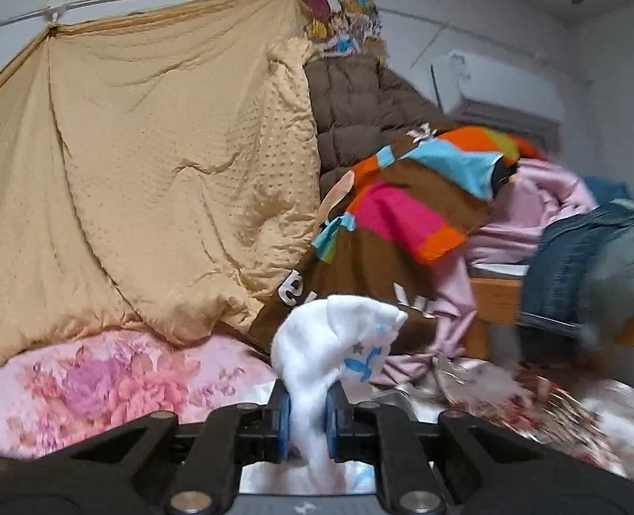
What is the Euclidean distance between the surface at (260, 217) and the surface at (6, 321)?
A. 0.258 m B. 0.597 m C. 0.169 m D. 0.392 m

B. 0.597 m

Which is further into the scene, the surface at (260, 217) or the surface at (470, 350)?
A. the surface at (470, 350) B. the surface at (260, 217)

B. the surface at (260, 217)

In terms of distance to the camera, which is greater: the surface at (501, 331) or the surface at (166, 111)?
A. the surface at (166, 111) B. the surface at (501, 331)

A. the surface at (166, 111)

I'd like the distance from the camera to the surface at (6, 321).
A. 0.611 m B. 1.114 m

A. 0.611 m

